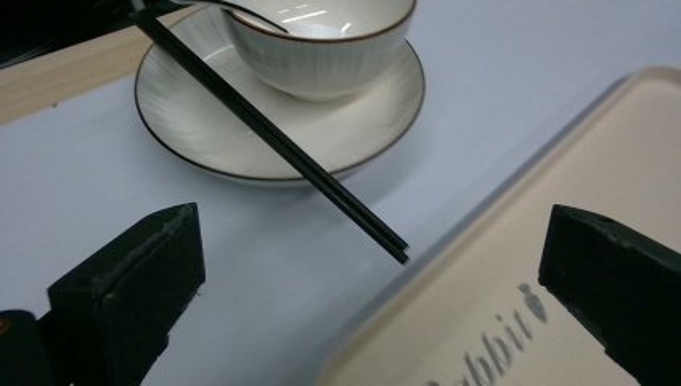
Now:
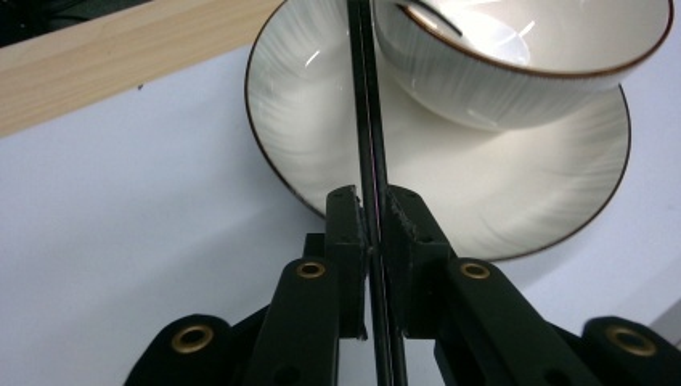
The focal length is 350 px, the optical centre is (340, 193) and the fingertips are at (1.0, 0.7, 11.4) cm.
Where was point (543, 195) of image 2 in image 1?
[374, 140]
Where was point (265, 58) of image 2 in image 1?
[155, 69]
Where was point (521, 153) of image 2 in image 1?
[360, 117]
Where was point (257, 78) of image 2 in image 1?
[146, 81]
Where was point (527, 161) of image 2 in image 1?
[365, 122]
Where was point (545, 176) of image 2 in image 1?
[376, 129]
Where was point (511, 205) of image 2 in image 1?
[351, 151]
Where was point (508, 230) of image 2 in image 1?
[344, 166]
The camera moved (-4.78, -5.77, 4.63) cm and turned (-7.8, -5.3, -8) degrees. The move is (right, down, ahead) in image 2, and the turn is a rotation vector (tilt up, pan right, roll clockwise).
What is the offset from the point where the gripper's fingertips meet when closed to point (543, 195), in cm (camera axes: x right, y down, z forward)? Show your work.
Same point in image 1: (374, 140)
Lens distortion: small
Without the rotation = (374, 140) rotated by (7.8, 5.3, 8) degrees = (419, 97)
Disparity in x = 419 − 543 = -124 px
Pixels from centre = 419 − 340 = 79 px
Depth = (focal length × move right − pixels from centre × move ahead) / disparity = (350 × (-4.78) − 79 × 4.63) / (-124) = (-1673 − 365.77) / (-124) = -2038.77 / (-124) = 16.4 cm
Right of the camera = (x − centre x) × depth / focal length = (543 − 340) × 16.4 / 350 = 9.5 cm
Down from the camera = (y − centre y) × depth / focal length = (195 − 193) × 16.4 / 350 = 0.1 cm
Offset = (right, down, depth) − fingertips = (9.5, 0.1, 16.4) − (1.0, 0.7, 11.4) = (8.5, -0.6, 5.0) cm
Between the fingers? no
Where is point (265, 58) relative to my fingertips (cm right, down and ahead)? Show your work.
Same point in image 1: (155, 69)
Lens distortion: small
Without the rotation = (155, 69) rotated by (7.8, 5.3, 8) degrees = (207, -4)
Disparity in y = -4 − 58 = -62 px
Pixels from centre = -4 − 193 = -197 px
Depth = (focal length × move down − pixels from centre × move ahead) / disparity = (350 × (-5.77) − (-197) × 4.63) / (-62) = (-2019.5 − (-912.11)) / (-62) = -1107.39 / (-62) = 17.9 cm
Right of the camera = (x − centre x) × depth / focal length = (265 − 340) × 17.9 / 350 = -3.8 cm
Down from the camera = (y − centre y) × depth / focal length = (58 − 193) × 17.9 / 350 = -6.9 cm
Offset = (right, down, depth) − fingertips = (-3.8, -6.9, 17.9) − (1.0, 0.7, 11.4) = (-4.8, -7.6, 6.5) cm
Between the fingers? no
